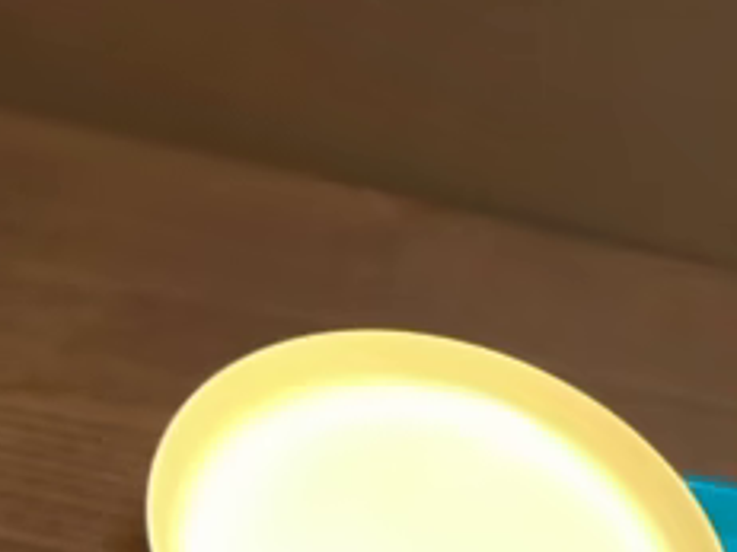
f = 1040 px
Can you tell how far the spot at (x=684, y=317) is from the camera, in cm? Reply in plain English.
The spot at (x=684, y=317) lies at roughly 53.3 centimeters from the camera.
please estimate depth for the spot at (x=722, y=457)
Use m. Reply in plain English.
Seen from the camera, the spot at (x=722, y=457) lies at a depth of 0.422 meters.
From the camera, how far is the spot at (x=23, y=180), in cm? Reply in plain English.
The distance between the lens and the spot at (x=23, y=180) is 55.4 centimeters.
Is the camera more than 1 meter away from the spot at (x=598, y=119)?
No.
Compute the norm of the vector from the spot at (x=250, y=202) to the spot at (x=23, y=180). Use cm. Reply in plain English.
Measured in 3D, the distance from the spot at (x=250, y=202) to the spot at (x=23, y=180) is 11.2 centimeters.
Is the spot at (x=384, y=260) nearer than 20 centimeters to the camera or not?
No.
